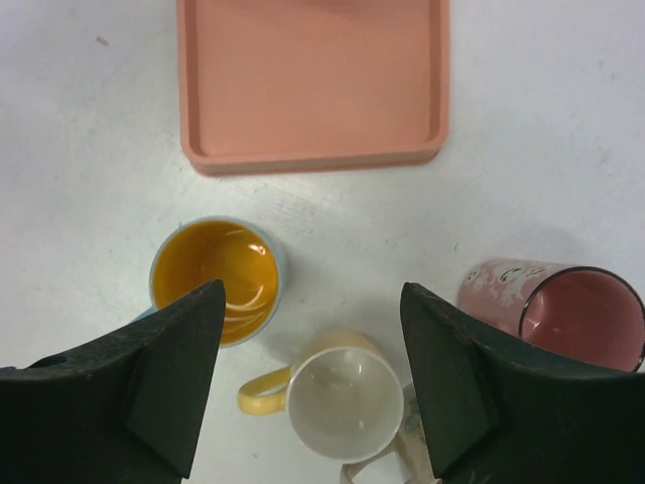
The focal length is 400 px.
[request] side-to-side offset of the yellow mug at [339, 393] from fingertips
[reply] right by 2.0 cm
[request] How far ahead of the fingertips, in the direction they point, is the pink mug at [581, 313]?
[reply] 7.4 cm
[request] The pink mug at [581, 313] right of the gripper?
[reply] yes
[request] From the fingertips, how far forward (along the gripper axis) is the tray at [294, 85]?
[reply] 25.2 cm
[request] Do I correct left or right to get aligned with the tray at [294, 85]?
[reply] left
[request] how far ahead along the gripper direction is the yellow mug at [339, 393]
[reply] 4.3 cm
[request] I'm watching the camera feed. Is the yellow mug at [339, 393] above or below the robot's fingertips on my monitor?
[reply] below
